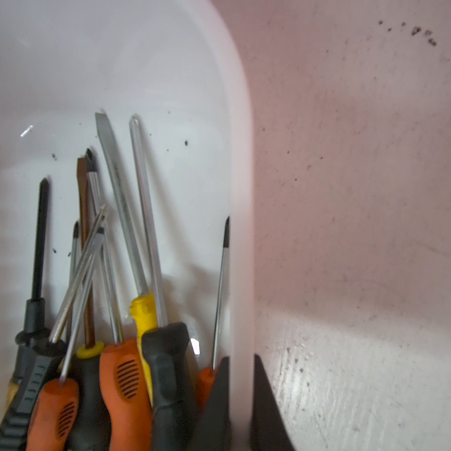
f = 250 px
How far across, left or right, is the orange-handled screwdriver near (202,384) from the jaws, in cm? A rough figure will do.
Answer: left: 2cm
